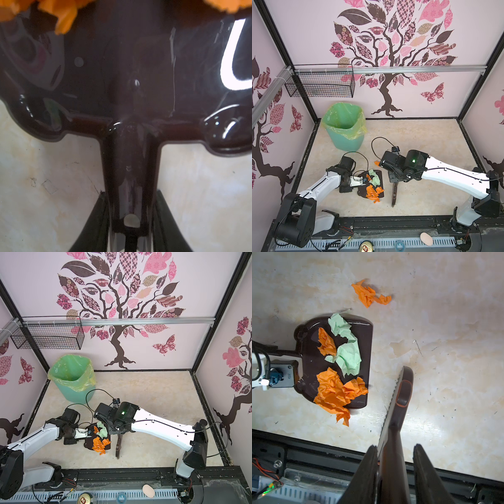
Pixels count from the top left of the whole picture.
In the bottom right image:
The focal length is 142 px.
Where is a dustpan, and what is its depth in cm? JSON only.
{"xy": [307, 348], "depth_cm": 28.5}
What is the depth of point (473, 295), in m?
0.272
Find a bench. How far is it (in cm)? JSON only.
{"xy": [482, 361], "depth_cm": 28.0}
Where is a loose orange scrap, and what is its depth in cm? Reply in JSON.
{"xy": [368, 295], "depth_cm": 26.3}
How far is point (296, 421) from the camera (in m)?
0.303
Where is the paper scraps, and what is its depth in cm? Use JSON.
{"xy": [339, 391], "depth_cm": 28.7}
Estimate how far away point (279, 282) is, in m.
0.283
